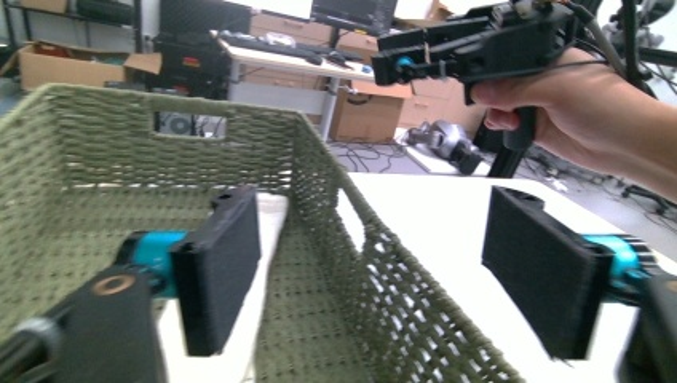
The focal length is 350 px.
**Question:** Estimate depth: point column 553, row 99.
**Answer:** Around 237mm.

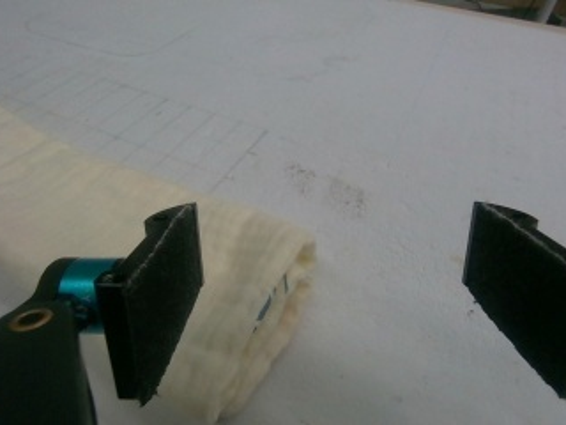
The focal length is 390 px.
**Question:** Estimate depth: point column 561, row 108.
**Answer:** Around 260mm.

